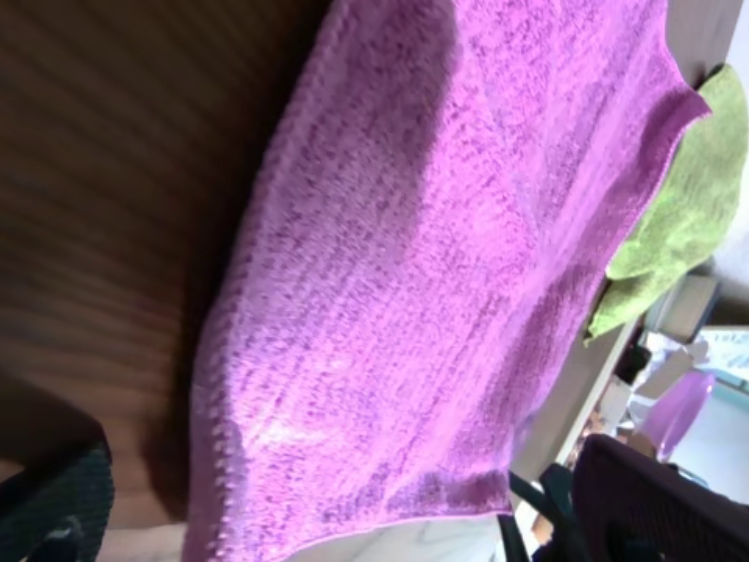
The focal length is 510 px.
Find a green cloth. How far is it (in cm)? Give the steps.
Position in the image: (679, 231)
Edges: (631, 319), (745, 97)
Span in pixels = sqrt((745 - 631)**2 + (319 - 97)**2) = 250 px
Physical span ~ 24.6 cm
Distance from the camera = focal length * physical span / span in pixels = 510 * 24.6 / 250 = 50.2 cm
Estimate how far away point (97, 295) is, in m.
0.085
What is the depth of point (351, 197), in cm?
12.0
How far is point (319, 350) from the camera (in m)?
0.135
